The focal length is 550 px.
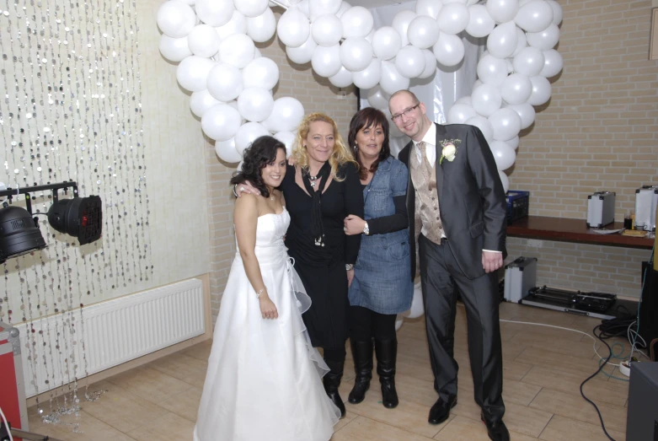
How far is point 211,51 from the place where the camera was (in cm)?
301

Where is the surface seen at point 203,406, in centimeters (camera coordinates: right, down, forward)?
(-61, 91, 268)

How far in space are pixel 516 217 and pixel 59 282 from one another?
378 centimetres

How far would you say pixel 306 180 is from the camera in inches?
110

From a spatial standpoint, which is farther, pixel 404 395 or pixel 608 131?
pixel 608 131

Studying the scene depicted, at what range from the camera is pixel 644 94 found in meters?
4.59

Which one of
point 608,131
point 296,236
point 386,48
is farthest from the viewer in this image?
point 608,131

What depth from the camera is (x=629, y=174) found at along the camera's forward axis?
4.74 m

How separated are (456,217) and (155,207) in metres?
2.12

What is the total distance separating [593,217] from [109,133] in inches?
149

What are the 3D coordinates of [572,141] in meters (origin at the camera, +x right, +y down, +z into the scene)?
(2.21, -0.72, 4.97)

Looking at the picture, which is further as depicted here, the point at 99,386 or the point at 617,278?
the point at 617,278

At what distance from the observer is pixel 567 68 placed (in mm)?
4926

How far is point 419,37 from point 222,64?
119cm

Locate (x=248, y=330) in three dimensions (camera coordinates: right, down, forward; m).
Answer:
(-0.38, 0.51, 2.54)

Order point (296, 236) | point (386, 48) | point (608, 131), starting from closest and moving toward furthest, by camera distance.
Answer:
point (296, 236), point (386, 48), point (608, 131)

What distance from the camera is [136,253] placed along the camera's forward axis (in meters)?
3.67

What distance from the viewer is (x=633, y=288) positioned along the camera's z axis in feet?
16.0

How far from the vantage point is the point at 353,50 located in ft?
10.6

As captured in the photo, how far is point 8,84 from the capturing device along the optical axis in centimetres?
290

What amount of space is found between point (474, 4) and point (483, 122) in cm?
80

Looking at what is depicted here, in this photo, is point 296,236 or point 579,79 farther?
point 579,79

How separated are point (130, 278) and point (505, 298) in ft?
11.0
